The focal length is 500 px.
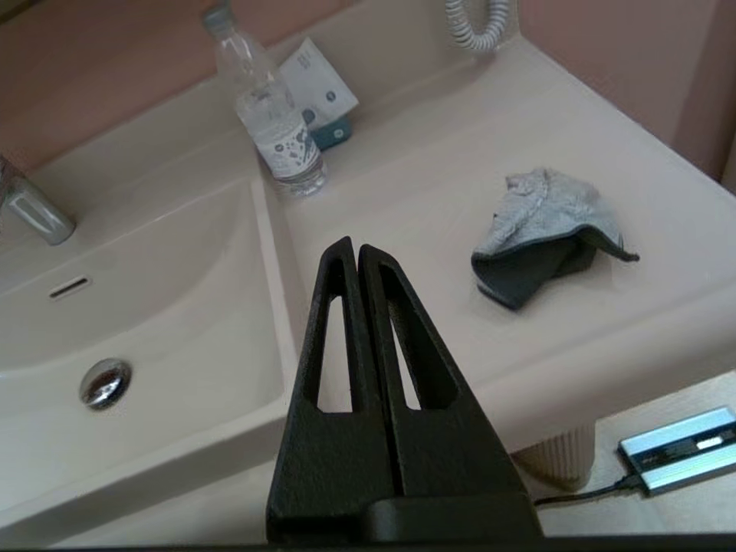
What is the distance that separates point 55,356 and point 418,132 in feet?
1.915

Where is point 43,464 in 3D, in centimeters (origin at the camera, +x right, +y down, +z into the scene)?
(-39.5, 23.0, 56.1)

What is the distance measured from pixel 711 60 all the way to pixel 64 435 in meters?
1.068

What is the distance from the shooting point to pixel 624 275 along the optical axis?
41.8 centimetres

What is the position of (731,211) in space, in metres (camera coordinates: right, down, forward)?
(0.291, -0.051, 0.422)

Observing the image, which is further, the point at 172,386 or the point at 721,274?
the point at 172,386

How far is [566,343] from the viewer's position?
1.308ft

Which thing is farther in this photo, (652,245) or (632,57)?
(632,57)

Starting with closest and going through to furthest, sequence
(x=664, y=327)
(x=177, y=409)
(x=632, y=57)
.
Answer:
(x=664, y=327)
(x=177, y=409)
(x=632, y=57)

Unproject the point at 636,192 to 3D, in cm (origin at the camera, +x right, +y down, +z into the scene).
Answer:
(24.0, -7.5, 46.4)

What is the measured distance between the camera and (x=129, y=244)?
594 mm

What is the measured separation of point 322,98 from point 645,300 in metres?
0.405

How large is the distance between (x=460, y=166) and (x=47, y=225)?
52.0cm

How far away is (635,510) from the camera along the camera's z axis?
99.4 cm

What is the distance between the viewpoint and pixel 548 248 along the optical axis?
0.413 meters

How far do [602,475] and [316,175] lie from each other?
2.902 feet

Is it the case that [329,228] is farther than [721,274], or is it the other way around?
[329,228]

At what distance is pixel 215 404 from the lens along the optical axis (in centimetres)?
50.4

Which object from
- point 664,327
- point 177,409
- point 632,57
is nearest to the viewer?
point 664,327

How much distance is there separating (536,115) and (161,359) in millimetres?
534

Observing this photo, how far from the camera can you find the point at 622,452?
1.057 metres

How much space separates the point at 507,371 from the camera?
400 millimetres

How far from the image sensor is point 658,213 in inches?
17.44
